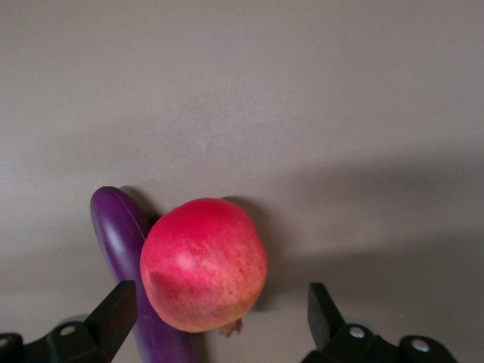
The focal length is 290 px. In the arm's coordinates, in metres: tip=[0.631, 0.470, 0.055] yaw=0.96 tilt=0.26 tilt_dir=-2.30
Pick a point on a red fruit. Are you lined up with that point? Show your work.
Red fruit: pixel (203, 265)
Going straight down, the gripper lands at: (224, 289)
Offset right in the picture ≈ -0.007 m
Offset up in the picture ≈ 0.018 m
Picture right, in the arm's axes = (cos(yaw), sin(yaw)) = (cos(0.96), sin(0.96)) = (0.574, 0.819)
Picture up, in the arm's axes = (-sin(yaw), cos(yaw)) = (-0.819, 0.574)
Move = offset right × picture right + offset up × picture up = -0.007 × (0.574, 0.819) + 0.018 × (-0.819, 0.574) = (-0.019, 0.005) m
Target = tip + move = (0.631, 0.470) + (-0.019, 0.005) = (0.612, 0.475) m
Length of the move = √((-0.019)² + 0.005²) = 0.01965 m
Lined up (within 0.02 m)? 0.01965 < 0.02, so yes
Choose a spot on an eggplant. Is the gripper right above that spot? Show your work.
Eggplant: pixel (121, 228)
Going straight down, the gripper lands at: (224, 289)
Offset right in the picture ≈ -0.080 m
Offset up in the picture ≈ 0.026 m
Picture right, in the arm's axes = (cos(yaw), sin(yaw)) = (cos(0.96), sin(0.96)) = (0.574, 0.819)
Picture up, in the arm's axes = (-sin(yaw), cos(yaw)) = (-0.819, 0.574)
Move = offset right × picture right + offset up × picture up = -0.080 × (0.574, 0.819) + 0.026 × (-0.819, 0.574) = (-0.067, -0.051) m
Target = tip + move = (0.631, 0.470) + (-0.067, -0.051) = (0.564, 0.419) m
Length of the move = √((-0.067)² + (-0.051)²) = 0.084 m
Lined up (within 0.02 m)? 0.084 ≥ 0.02, so no
